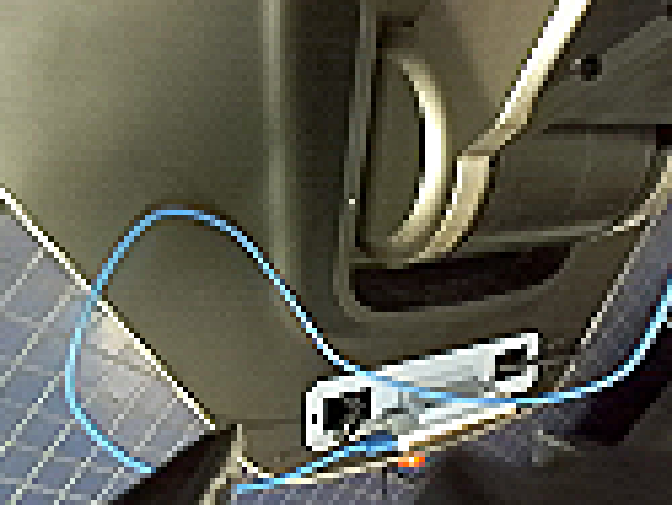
Prompt: Roughly how far is the spot at (x=18, y=61) from the spot at (x=104, y=459) in the actual scene?
(A) 59.4 in (B) 37.2 in (C) 94.9 in (D) 23.3 in
Response: D

Prompt: Let me know the depth of the spot at (x=319, y=298).
(A) 33.3 in (B) 11.9 in (C) 16.7 in (D) 23.6 in
Response: B

Prompt: What's the range from the camera to the spot at (x=223, y=265)?
(A) 10.7 in (B) 32.3 in (C) 56.0 in (D) 18.6 in
Response: A

Prompt: Please compare the spot at (x=104, y=459) and the spot at (x=411, y=373) and say which is nearer to the camera.
(A) the spot at (x=104, y=459) (B) the spot at (x=411, y=373)
Response: B

Prompt: How far is the spot at (x=223, y=265) located from the spot at (x=319, y=298)?
(A) 1.3 in (B) 0.9 in (C) 1.8 in (D) 2.6 in
Response: D

Prompt: Camera distance of the spot at (x=18, y=61)?
(A) 3.7 in (B) 8.1 in
Response: B

Prompt: I want to know how far the spot at (x=620, y=325) is from the camera.
(A) 28.9 in (B) 47.3 in
Response: B

